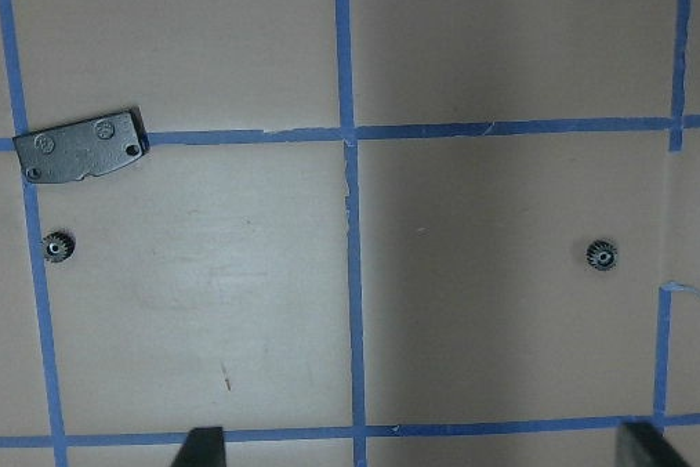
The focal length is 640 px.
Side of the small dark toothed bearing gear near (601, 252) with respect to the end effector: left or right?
For the small dark toothed bearing gear near (601, 252), it's right.
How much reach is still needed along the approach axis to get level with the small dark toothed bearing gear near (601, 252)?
12.8in.
